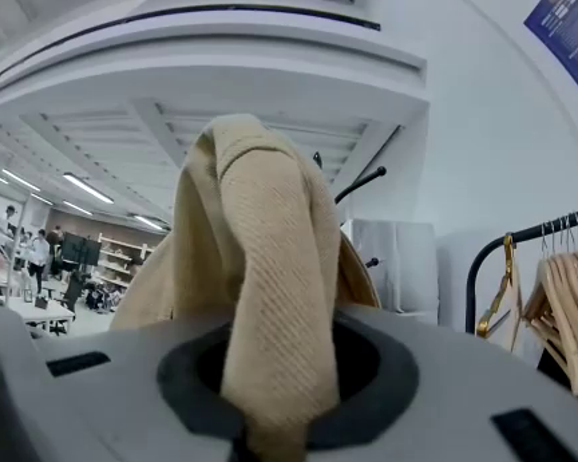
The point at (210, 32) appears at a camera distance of 769 millimetres.
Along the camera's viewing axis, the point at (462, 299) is 630 millimetres out.
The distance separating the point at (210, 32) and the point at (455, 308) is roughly 1809 millimetres.
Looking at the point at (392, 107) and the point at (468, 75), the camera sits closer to the point at (468, 75).
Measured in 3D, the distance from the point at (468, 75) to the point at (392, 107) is 440 millimetres.
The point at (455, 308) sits 659 millimetres from the camera.
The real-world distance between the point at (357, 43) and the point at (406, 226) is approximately 1004 millimetres.
